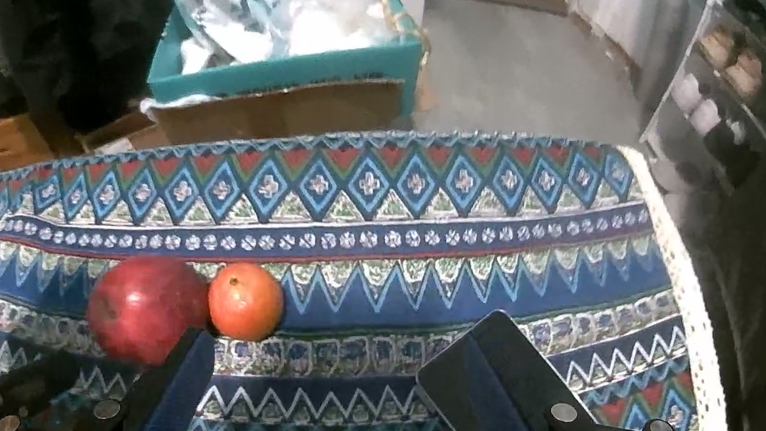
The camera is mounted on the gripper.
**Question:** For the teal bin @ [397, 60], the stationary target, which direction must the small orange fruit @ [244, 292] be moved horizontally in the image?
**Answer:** right

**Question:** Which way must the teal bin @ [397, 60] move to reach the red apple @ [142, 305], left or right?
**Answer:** left

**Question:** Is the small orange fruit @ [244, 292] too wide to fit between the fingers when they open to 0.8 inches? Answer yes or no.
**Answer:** yes

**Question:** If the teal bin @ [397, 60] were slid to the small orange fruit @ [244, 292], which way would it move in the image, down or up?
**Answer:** down

